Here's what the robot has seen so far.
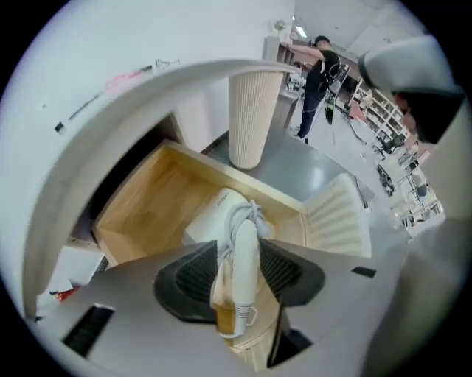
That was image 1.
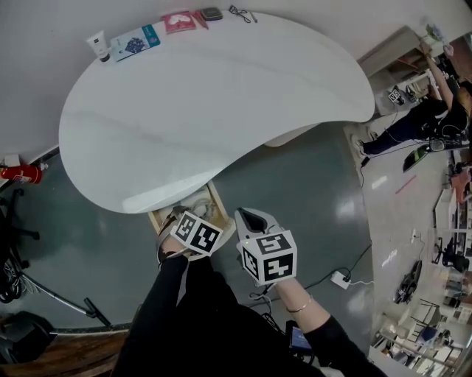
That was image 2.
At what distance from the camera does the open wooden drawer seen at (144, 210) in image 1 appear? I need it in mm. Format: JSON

{"estimate_mm": 200}

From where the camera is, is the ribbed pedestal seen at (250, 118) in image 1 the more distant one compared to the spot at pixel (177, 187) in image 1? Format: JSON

{"estimate": true}

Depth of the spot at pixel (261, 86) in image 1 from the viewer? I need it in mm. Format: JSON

{"estimate_mm": 396}

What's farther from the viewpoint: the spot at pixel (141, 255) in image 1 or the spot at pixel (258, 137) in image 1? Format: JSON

{"estimate": "spot at pixel (258, 137) in image 1"}

